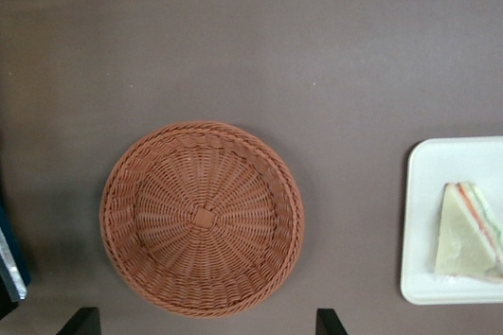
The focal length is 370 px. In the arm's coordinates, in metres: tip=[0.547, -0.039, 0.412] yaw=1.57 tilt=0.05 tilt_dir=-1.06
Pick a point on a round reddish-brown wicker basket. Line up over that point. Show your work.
Round reddish-brown wicker basket: at (201, 215)
Spot straight below the gripper: (239, 181)
Error right in the image ≈ -0.060 m
Error up in the image ≈ -0.051 m
Image right, in the arm's axes = (cos(yaw), sin(yaw)) = (cos(1.57), sin(1.57)) = (0.001, 1.000)
Image up, in the arm's axes = (-sin(yaw), cos(yaw)) = (-1.000, 0.001)
Move = error right × image right + error up × image up = -0.060 × (0.001, 1.000) + (-0.051) × (-1.000, 0.001) = (0.051, -0.060) m
Target = tip + move = (0.547, -0.039) + (0.051, -0.060) = (0.598, -0.099) m
Distance to move = √(0.051² + (-0.060)²) = 0.079 m
Lined up before the move (within 0.02 m)? 0.079 ≥ 0.02, so no
